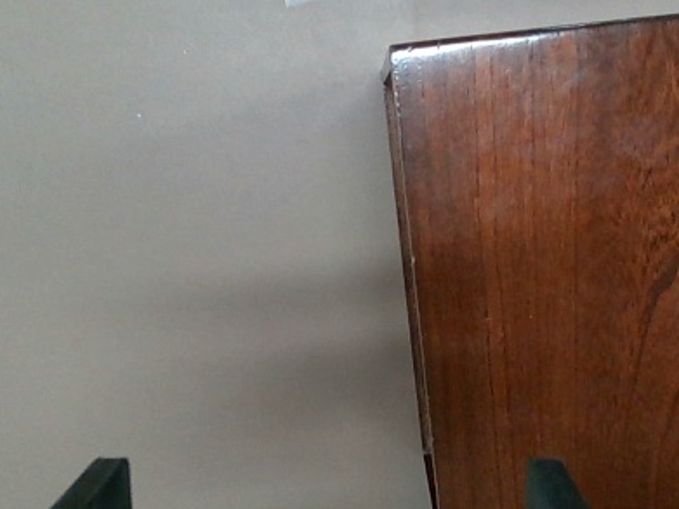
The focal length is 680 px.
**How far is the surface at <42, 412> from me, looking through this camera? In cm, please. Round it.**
61 centimeters.

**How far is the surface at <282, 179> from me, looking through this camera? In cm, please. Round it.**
56 centimeters.

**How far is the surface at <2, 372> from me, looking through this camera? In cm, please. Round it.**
60 centimeters.

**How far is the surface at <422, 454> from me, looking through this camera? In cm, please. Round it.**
60 centimeters.

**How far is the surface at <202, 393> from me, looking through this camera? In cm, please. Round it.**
60 centimeters.

